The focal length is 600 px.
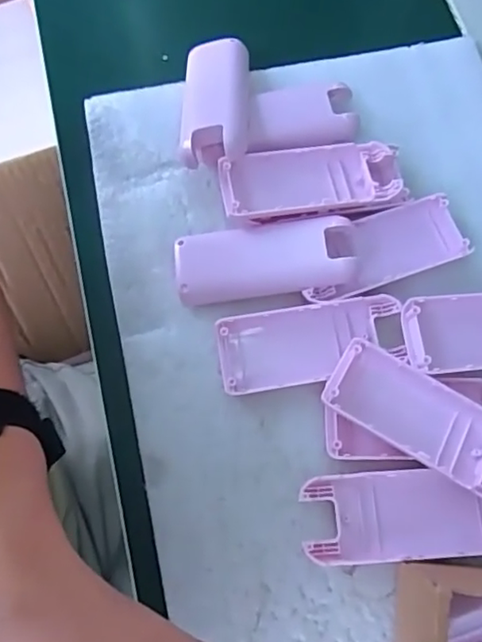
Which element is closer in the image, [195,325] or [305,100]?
[195,325]

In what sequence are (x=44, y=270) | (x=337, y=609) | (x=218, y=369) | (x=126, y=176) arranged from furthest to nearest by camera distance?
(x=44, y=270), (x=126, y=176), (x=218, y=369), (x=337, y=609)

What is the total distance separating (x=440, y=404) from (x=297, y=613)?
0.423 feet

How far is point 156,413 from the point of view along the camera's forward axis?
1.100 feet

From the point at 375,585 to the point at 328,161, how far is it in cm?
24.1

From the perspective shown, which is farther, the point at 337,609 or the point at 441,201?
the point at 441,201

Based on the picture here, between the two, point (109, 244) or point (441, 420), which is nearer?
point (441, 420)

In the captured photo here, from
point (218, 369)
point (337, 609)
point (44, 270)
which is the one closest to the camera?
point (337, 609)

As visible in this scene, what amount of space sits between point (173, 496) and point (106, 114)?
24.8cm

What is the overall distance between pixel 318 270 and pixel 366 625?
0.611 feet

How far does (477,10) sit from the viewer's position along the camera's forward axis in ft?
1.475

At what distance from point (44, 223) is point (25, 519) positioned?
0.354 meters

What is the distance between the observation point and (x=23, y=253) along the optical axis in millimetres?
539

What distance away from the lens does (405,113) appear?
40.1cm

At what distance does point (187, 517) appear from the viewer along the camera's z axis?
318 millimetres

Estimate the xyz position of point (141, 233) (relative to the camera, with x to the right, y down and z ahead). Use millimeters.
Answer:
(-61, -54, 369)

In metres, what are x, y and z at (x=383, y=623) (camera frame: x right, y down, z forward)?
(0.071, 0.151, 0.303)

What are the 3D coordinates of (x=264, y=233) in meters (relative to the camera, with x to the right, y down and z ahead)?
(0.014, -0.051, 0.349)

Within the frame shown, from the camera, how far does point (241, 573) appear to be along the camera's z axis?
311 mm

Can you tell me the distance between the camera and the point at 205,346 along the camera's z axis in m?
0.345

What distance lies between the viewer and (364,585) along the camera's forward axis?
0.307 m

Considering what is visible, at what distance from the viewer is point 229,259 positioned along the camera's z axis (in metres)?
0.350

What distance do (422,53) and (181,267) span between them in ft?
0.762
